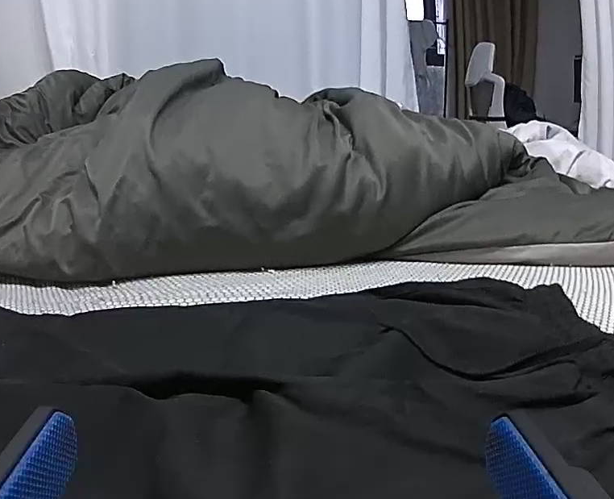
Input: Can you see whether the spot at pixel [539, 178] or the spot at pixel [287, 337] is farther from the camera?
Output: the spot at pixel [539, 178]
Input: Find the distance between the spot at pixel [1, 101] and the camera.
Output: 0.985 m
Input: Is the spot at pixel [456, 275] nearer the camera than the spot at pixel [430, 219], or is it the reverse?
Output: the spot at pixel [456, 275]
Input: The spot at pixel [86, 294] — depth?
Output: 0.667 m
Input: Give the depth of the spot at pixel [450, 34] relative to the camera.
Output: 3.560 m
Input: What's the length of the vector from the spot at pixel [456, 275] to the spot at pixel [86, 294]?
Output: 0.519 m
